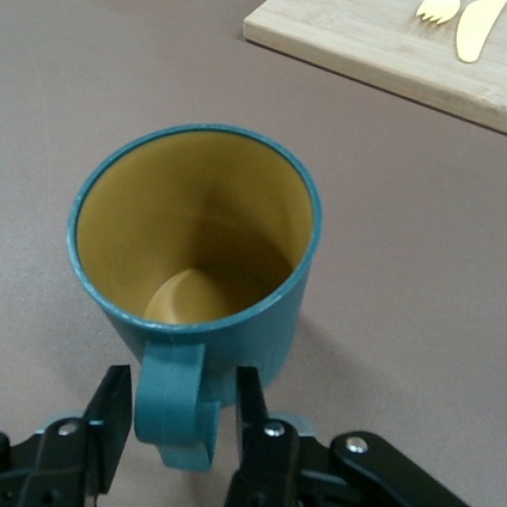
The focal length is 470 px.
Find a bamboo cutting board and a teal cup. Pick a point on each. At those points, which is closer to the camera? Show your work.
Bamboo cutting board: pixel (343, 17), depth: about 35.2 cm
Teal cup: pixel (195, 224), depth: about 22.3 cm
Comparison: 22.3 < 35.2
Answer: teal cup
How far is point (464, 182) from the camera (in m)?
0.272
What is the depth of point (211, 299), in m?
0.240
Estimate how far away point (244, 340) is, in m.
0.140
